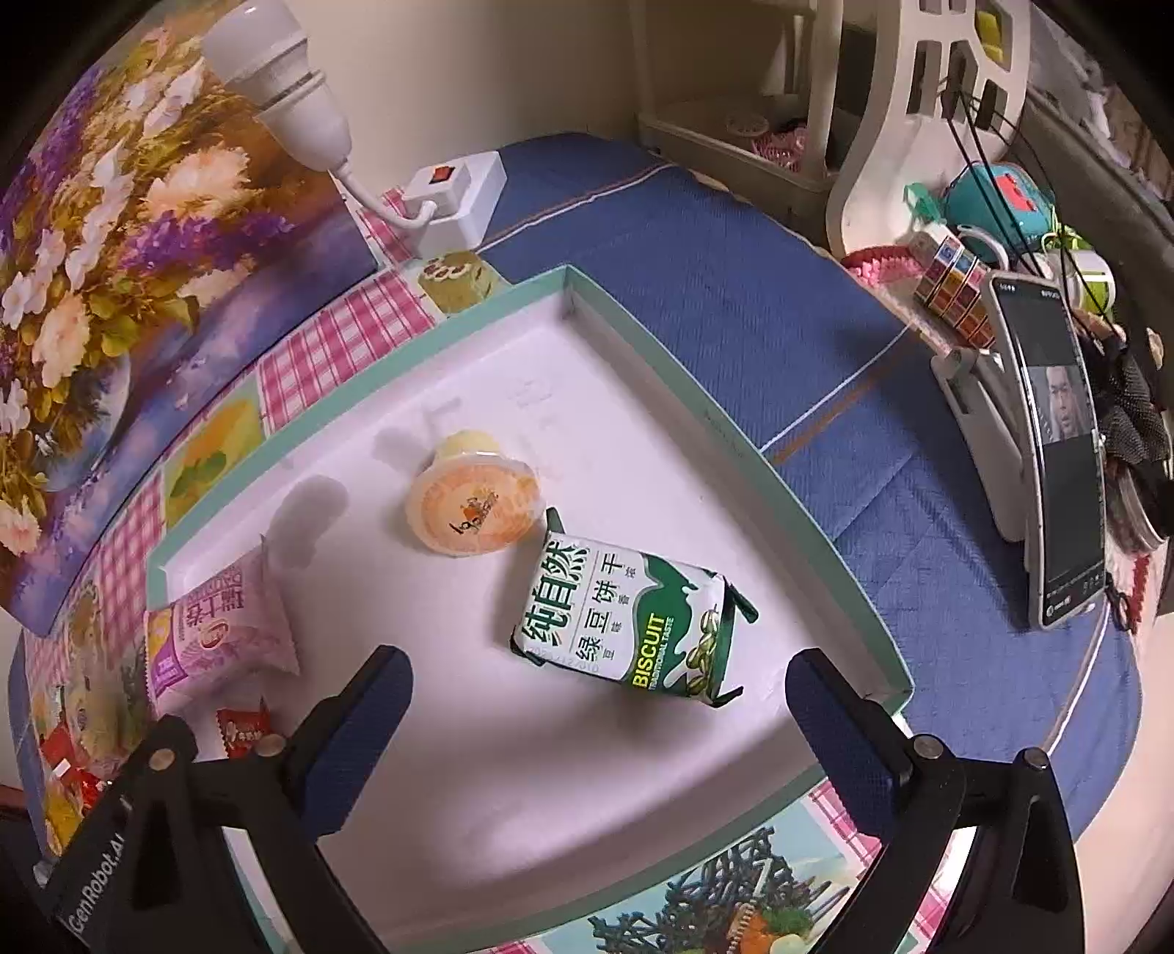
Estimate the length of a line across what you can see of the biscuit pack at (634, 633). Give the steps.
Real size ≈ 4.0 cm
Edges: (621, 683), (657, 556)
Size in pixels = √((657 - 621)² + (683 - 556)²) = 132 px
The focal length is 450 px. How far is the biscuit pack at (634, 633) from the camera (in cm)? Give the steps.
Distance = focal length × real size / size in pixels = 450 × 4.0 / 132 = 13.6 cm
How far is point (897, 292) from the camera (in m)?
0.220
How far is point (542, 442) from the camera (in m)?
0.188
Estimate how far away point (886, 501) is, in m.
0.164
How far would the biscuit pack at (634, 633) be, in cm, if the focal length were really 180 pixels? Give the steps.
Distance = focal length × real size / size in pixels = 180 × 4.0 / 132 = 5.5 cm
